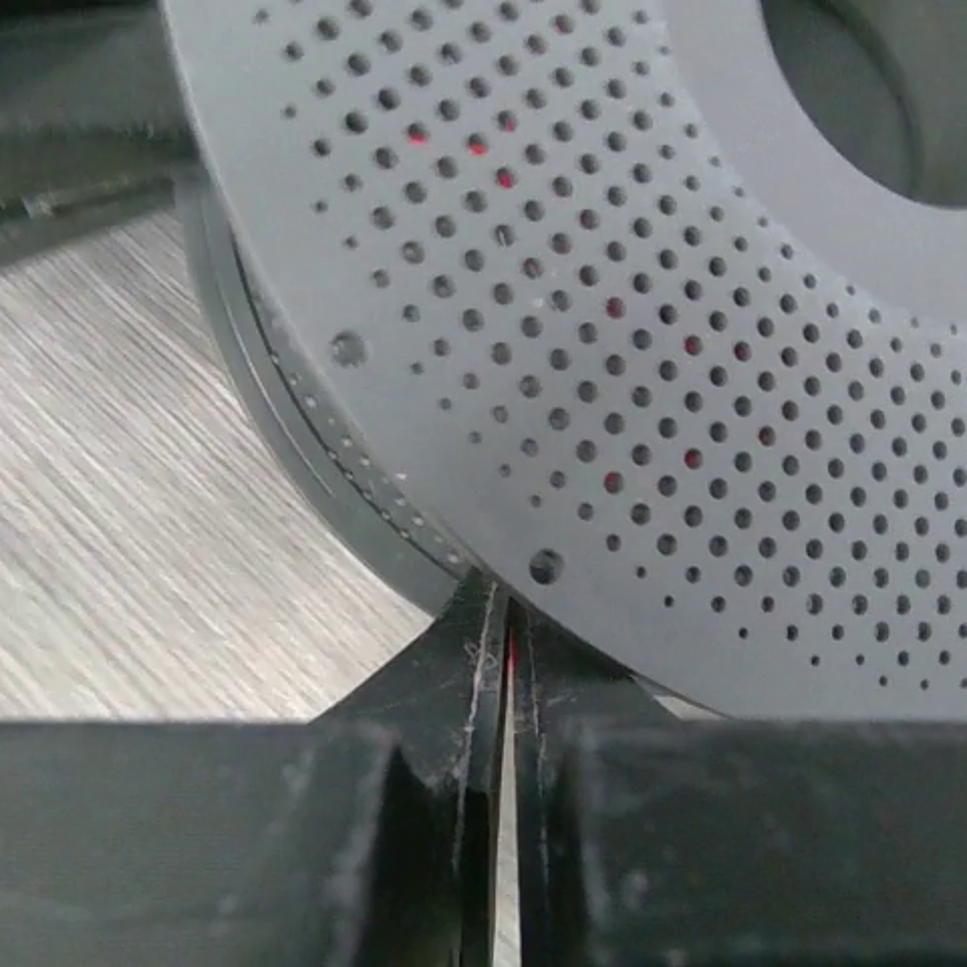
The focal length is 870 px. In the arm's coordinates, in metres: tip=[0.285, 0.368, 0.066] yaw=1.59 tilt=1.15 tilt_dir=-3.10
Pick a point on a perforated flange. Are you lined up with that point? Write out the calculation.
Perforated flange: at (716, 341)
Where the gripper would land, going straight down: (508, 584)
Gap right in the picture ≈ 0.027 m
Gap up in the picture ≈ 0.019 m
Picture right, in the arm's axes = (cos(yaw), sin(yaw)) = (cos(1.59), sin(1.59)) = (-0.019, 1.000)
Picture up, in the arm's axes = (-sin(yaw), cos(yaw)) = (-1.000, -0.019)
Move = gap right * picture right + gap up * picture up = 0.027 * (-0.019, 1.000) + 0.019 * (-1.000, -0.019) = (-0.020, 0.027) m
New position = tip + move = (0.285, 0.368) + (-0.020, 0.027) = (0.265, 0.395) m
Distance to move = sqrt((-0.020)^2 + 0.027^2) = 0.034 m
Lined up (within 0.02 m)? 0.034 >= 0.02, so no
